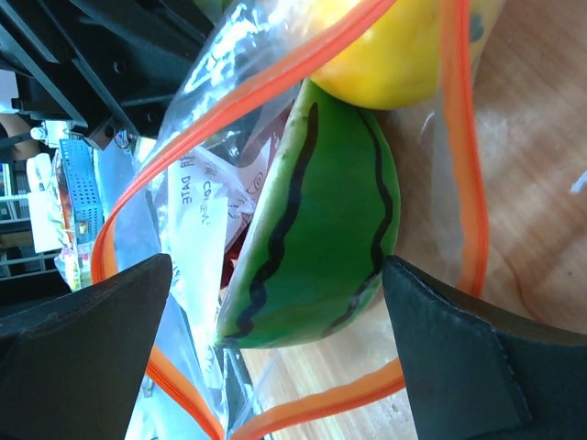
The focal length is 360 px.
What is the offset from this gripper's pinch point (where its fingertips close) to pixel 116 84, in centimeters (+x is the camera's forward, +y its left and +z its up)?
(1.3, 7.4, 8.1)

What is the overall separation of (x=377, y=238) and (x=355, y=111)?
0.161 feet

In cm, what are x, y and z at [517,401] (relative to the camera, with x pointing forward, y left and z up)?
(6.3, -4.0, -3.3)

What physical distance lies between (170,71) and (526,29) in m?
0.137

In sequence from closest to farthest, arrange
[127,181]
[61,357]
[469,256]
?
[61,357], [469,256], [127,181]

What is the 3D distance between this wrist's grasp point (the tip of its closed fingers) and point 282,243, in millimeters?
30

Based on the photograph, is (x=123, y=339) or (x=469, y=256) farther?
(x=469, y=256)

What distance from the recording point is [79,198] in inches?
40.05

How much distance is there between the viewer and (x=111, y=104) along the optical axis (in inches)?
6.70

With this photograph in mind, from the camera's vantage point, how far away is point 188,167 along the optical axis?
0.481 ft

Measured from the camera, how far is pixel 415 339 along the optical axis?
0.112 metres

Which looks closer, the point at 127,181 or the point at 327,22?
the point at 327,22

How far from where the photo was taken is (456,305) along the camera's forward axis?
0.298ft

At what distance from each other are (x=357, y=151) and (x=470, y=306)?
0.066 m

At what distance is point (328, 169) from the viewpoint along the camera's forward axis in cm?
12.5

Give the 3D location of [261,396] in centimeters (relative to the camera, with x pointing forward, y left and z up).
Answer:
(29.9, 2.5, -15.1)

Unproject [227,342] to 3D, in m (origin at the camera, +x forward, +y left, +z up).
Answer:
(0.138, 0.024, -0.049)

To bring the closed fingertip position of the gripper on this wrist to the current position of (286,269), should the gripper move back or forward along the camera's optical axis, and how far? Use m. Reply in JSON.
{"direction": "back", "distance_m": 0.024}

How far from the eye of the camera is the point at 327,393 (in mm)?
215

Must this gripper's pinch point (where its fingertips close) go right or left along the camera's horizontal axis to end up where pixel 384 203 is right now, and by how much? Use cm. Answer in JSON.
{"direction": "right", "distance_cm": 4.2}

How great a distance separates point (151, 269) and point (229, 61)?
78mm

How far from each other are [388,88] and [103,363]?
0.116m

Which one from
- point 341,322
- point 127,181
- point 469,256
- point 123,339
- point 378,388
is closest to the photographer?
point 123,339

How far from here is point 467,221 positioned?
0.131 metres

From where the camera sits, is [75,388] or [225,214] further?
[225,214]

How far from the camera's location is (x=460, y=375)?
83 millimetres

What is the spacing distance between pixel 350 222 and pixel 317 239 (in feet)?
0.047
